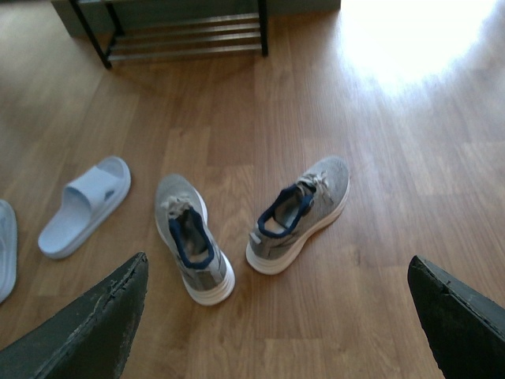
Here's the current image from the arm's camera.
Relative to the gripper, the sneaker @ (305,207) is on the right.
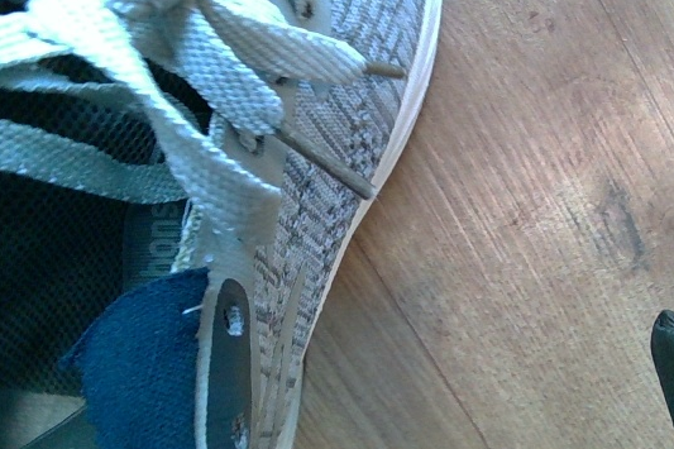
Relative to the gripper, the sneaker is on the left.
